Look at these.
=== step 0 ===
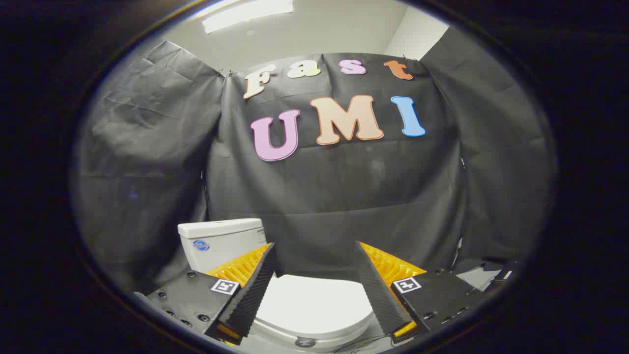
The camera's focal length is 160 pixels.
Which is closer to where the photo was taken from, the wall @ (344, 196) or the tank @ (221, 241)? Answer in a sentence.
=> It looks like the tank is nearer.
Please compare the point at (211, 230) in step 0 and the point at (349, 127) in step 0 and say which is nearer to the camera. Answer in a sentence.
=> The point at (211, 230) in step 0 is the nearer one.
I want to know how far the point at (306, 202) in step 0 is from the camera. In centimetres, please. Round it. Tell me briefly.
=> Roughly 77 centimeters from the viewpoint.
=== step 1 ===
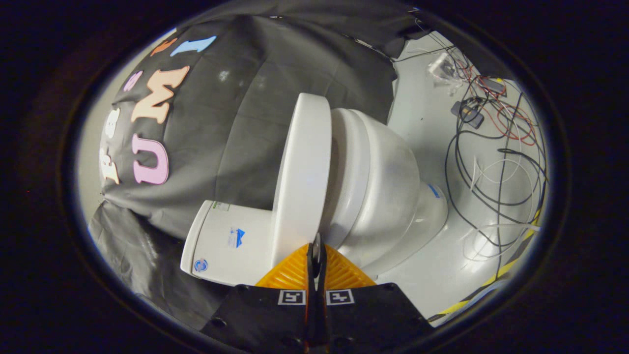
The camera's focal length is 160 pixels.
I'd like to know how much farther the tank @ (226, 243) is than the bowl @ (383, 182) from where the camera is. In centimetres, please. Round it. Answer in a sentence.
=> It's 24 centimeters farther away.
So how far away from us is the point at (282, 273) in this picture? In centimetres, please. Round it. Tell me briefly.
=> Roughly 9 centimeters.
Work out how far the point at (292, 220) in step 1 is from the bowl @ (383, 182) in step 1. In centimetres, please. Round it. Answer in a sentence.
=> My estimate is 9 centimeters.
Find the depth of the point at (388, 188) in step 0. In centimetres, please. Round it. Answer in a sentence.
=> It's 73 centimeters away.
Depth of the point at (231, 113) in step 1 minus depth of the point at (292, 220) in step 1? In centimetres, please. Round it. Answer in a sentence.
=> The gap is 43 centimeters.
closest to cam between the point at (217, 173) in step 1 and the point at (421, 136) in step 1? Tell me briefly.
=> Looks like the point at (421, 136) in step 1.
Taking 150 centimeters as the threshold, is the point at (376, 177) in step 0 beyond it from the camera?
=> nope
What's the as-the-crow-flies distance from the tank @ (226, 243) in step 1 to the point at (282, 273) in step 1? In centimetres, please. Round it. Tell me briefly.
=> Estimated: 40 centimeters.
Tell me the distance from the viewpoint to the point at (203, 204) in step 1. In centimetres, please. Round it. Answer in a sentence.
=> That's 47 centimeters.
